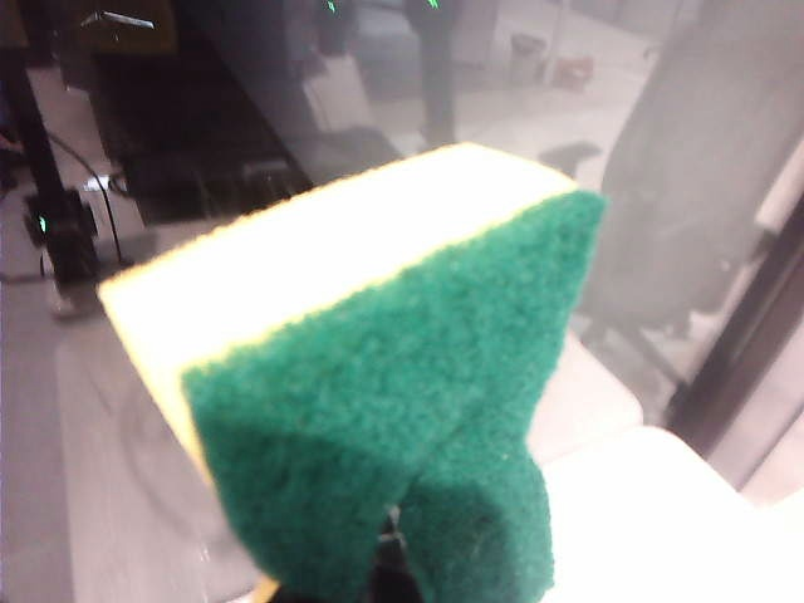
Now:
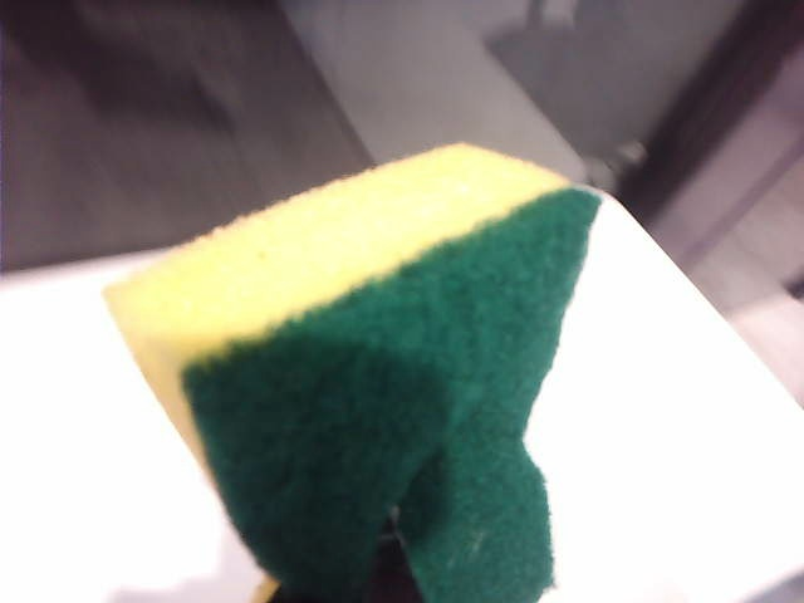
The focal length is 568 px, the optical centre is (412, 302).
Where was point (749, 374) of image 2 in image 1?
out of view
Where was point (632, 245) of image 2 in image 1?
[704, 497]
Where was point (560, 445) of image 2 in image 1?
out of view
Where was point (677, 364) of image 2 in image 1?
out of view
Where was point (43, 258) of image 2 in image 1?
out of view
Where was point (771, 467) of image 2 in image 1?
out of view
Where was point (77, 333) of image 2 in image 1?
out of view
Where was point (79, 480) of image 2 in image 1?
out of view
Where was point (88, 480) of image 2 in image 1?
out of view
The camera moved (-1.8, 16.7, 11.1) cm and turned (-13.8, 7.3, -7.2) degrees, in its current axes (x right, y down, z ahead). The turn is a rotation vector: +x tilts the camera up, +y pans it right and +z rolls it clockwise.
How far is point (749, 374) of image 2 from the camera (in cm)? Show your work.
In image 1: out of view, so can't triangulate
Estimated depth ≈ 60.2 cm
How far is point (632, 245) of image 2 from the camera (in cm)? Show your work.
In image 1: (704, 497)
Lens distortion: small
Corrected for the turn = (704, 497) rotated by (13.8, -7.3, 7.2) degrees = (589, 374)
Parallax in y = 374 - 245 = 129 px
Pixels from centre = 374 - 302 = 72 px
Depth = (focal length · move down - pixels from centre · move ahead) / parallax = (568 · 16.7 - 72 · 11.1) / 129 = (9485.6 - 799.2) / 129 = 8686.4 / 129 = 67.3 cm
